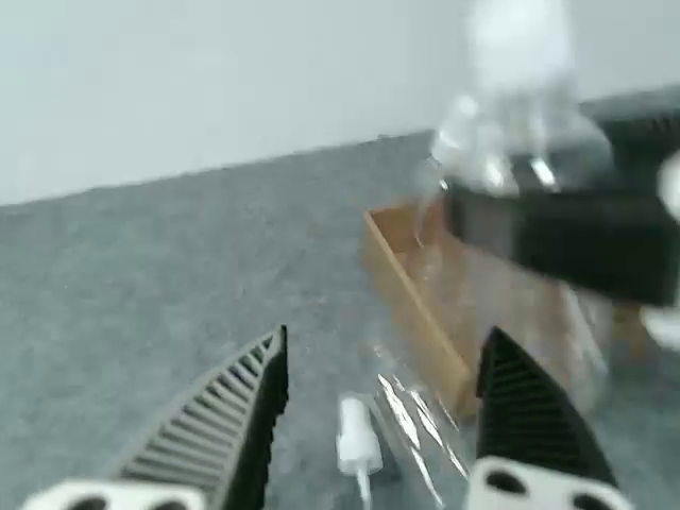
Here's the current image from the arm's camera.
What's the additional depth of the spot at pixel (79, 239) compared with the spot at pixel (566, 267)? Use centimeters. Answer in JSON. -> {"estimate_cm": 40.7}
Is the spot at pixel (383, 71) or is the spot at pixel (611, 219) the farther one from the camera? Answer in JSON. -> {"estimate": "spot at pixel (383, 71)"}
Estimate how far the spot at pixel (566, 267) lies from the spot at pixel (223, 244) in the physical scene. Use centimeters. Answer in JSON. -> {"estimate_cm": 41.8}
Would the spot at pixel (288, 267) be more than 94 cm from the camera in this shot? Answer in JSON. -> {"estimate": false}
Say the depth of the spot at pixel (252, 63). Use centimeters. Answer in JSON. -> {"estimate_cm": 54.1}
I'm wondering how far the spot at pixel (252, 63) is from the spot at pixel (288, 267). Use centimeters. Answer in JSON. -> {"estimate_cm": 24.7}
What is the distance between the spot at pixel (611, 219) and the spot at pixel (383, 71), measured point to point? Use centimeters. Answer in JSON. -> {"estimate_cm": 52.8}
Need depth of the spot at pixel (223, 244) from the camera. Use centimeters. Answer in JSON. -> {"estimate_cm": 48.9}
